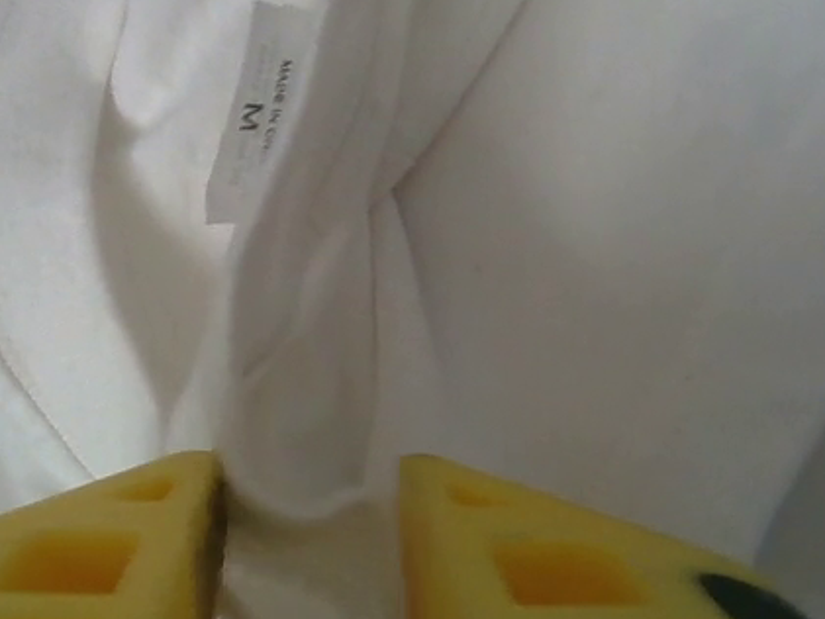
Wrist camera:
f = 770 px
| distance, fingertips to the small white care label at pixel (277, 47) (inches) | 2.6 |
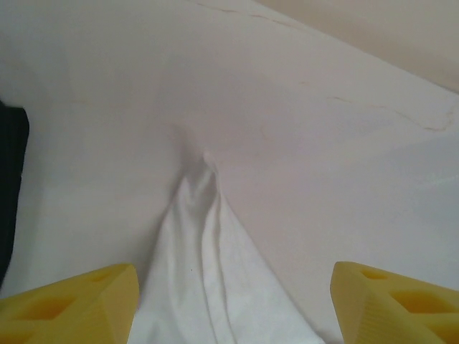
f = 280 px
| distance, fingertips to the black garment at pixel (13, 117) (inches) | 5.1 |
